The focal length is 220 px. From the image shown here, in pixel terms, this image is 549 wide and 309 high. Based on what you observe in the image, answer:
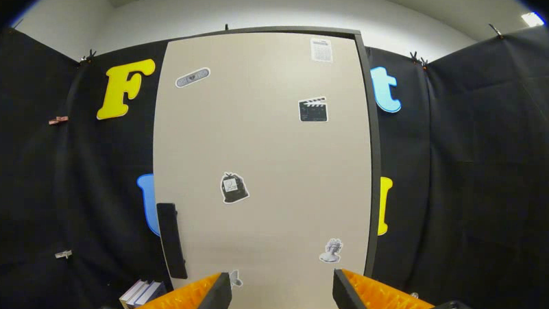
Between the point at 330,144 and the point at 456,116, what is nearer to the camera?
the point at 330,144

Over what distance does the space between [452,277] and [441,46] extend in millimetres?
1649

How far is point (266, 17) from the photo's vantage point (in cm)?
90.1

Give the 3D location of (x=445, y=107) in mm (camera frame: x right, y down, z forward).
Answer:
(858, -310, 878)

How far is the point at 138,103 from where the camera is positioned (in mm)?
759

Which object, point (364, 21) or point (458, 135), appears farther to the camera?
point (364, 21)

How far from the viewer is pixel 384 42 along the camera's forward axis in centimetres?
100.3

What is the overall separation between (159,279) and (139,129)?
68.9 centimetres

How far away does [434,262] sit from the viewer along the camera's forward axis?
805mm

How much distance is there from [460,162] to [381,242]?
587 millimetres

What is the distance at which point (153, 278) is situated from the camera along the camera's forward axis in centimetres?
68.8

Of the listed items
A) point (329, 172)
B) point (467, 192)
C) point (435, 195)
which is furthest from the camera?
point (435, 195)

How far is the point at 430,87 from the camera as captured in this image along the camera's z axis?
3.193ft

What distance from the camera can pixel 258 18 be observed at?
0.89 metres

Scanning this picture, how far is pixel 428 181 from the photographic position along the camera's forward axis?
36.92 inches

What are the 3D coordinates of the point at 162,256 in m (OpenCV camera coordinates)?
(-0.443, 0.436, 0.705)

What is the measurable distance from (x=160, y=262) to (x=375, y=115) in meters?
0.90
